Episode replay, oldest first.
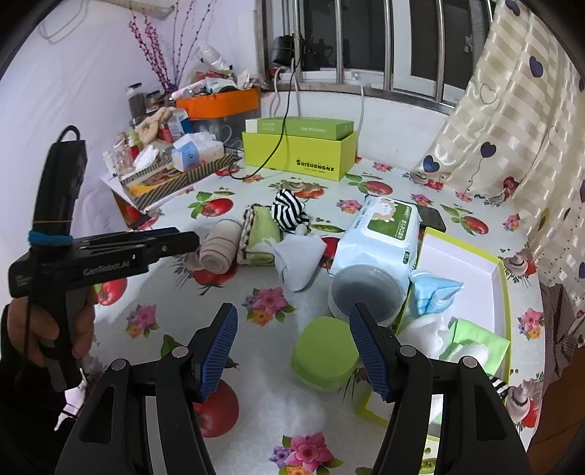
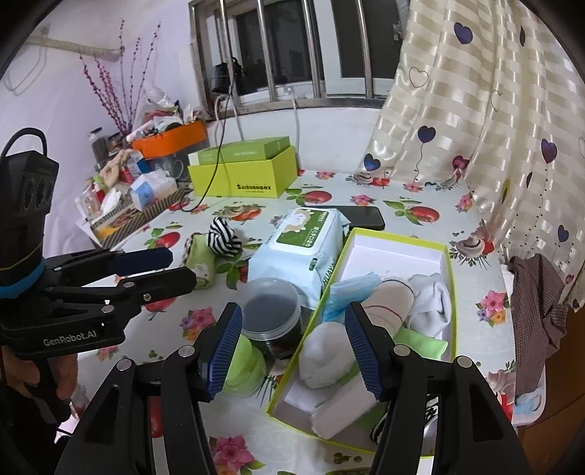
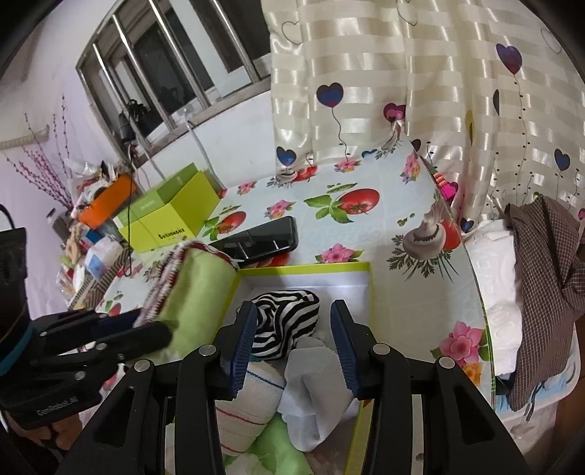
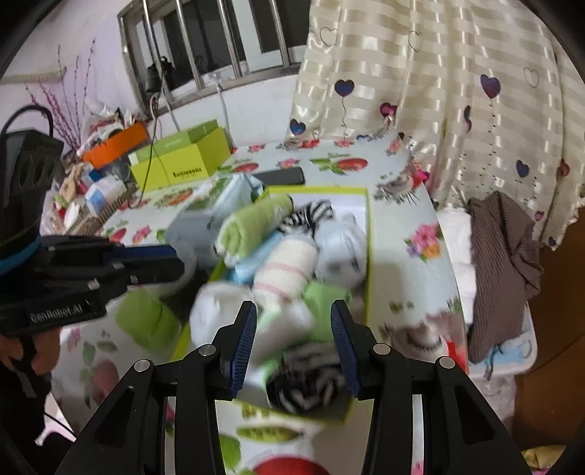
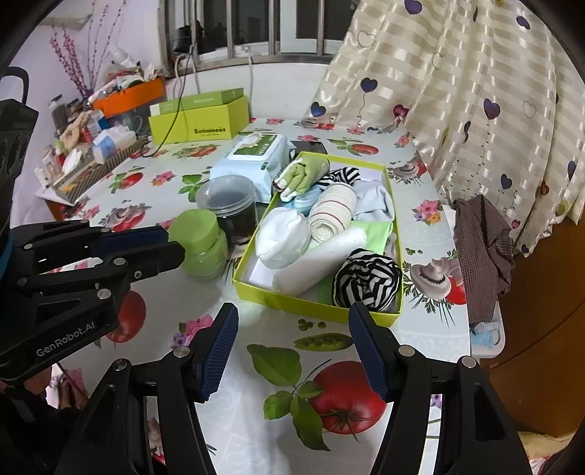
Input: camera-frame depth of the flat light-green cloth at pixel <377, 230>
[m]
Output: 0.219 meters
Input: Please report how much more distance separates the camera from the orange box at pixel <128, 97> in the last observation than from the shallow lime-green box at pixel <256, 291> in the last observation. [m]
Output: 0.258 meters
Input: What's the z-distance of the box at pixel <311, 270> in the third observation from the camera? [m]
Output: 0.229 meters
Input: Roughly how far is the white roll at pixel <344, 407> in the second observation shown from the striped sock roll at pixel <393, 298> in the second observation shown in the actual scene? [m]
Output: 0.110 meters
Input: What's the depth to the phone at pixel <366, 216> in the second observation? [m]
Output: 0.409 meters
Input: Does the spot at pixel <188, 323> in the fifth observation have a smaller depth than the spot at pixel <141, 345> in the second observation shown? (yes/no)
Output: yes
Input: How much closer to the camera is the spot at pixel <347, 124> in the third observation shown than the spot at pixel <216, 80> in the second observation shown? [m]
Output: 0.240 meters
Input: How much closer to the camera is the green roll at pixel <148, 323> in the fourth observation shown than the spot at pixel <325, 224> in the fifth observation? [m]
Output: 0.065 meters
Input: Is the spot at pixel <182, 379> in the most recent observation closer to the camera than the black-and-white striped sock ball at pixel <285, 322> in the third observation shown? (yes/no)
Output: yes
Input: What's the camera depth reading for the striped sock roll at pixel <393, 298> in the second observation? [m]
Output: 0.196 meters
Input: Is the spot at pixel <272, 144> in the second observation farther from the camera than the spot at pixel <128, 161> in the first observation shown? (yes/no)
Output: no
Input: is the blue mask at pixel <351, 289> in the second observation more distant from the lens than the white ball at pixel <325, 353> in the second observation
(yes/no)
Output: yes
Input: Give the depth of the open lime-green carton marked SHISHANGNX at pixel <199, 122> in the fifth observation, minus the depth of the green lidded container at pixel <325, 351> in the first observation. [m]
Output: 0.334 meters
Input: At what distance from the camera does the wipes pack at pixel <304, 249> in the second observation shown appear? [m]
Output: 0.263 meters
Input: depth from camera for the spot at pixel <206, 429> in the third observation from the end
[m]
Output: 0.043 meters
